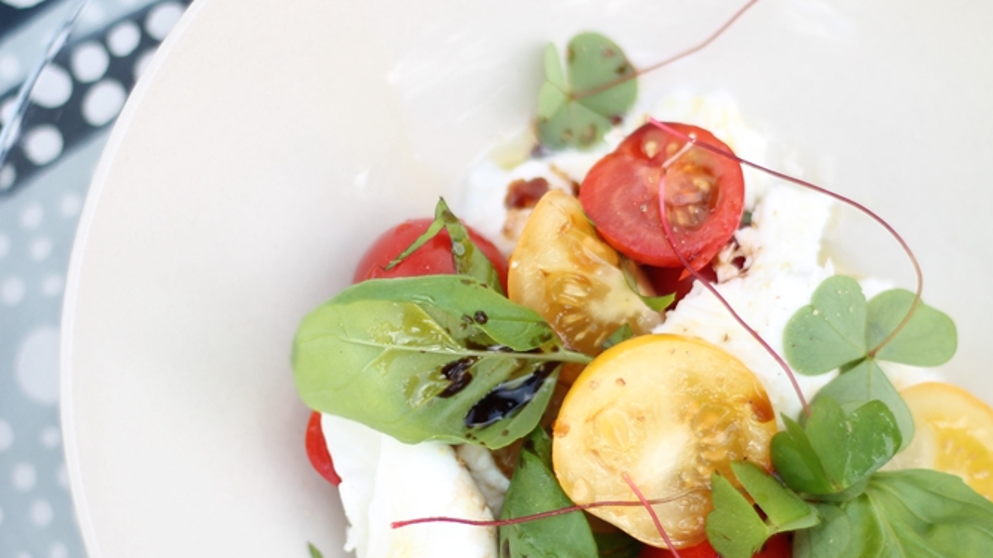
Input: the yellow tomato slice at (660, 433), width
Reply in plain English.
Output: From the image, the width of the yellow tomato slice at (660, 433) is estimated at 0.04 metres.
Input: From this photo, how wide is the red tomato slice at (684, 191)? Reply in plain English.
Output: Edge to edge, the red tomato slice at (684, 191) spans 0.03 metres.
